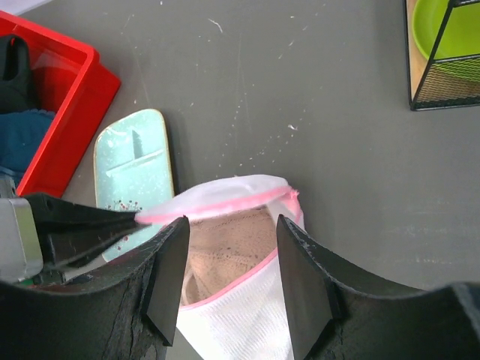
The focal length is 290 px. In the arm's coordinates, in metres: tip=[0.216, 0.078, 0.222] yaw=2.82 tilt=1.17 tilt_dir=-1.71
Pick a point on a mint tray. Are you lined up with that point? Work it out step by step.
Mint tray: at (134, 172)
Going straight down, the gripper lands at: (306, 243)
Gap right in the image: about -0.248 m
Gap up in the image: about 0.109 m
Image right, in the arm's axes = (cos(yaw), sin(yaw)) = (cos(2.82), sin(2.82)) = (-0.949, 0.316)
Image up, in the arm's axes = (-sin(yaw), cos(yaw)) = (-0.316, -0.949)
Move = gap right * image right + gap up * image up = -0.248 * (-0.949, 0.316) + 0.109 * (-0.316, -0.949) = (0.201, -0.182) m
Target = tip + move = (0.216, 0.078) + (0.201, -0.182) = (0.417, -0.104) m
Length of the move = sqrt(0.201^2 + (-0.182)^2) = 0.271 m
Lined up (within 0.02 m)? 0.271 >= 0.02, so no
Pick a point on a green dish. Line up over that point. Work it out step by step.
Green dish: at (459, 36)
Going straight down, the gripper lands at: (306, 243)
Gap right in the image: about 0.175 m
Gap up in the image: about 0.204 m
Image right, in the arm's axes = (cos(yaw), sin(yaw)) = (cos(2.82), sin(2.82)) = (-0.949, 0.316)
Image up, in the arm's axes = (-sin(yaw), cos(yaw)) = (-0.316, -0.949)
Move = gap right * image right + gap up * image up = 0.175 * (-0.949, 0.316) + 0.204 * (-0.316, -0.949) = (-0.231, -0.138) m
Target = tip + move = (0.216, 0.078) + (-0.231, -0.138) = (-0.015, -0.060) m
Length of the move = sqrt((-0.231)^2 + (-0.138)^2) = 0.269 m
Lined up to begin with (within 0.02 m)? 0.269 >= 0.02, so no
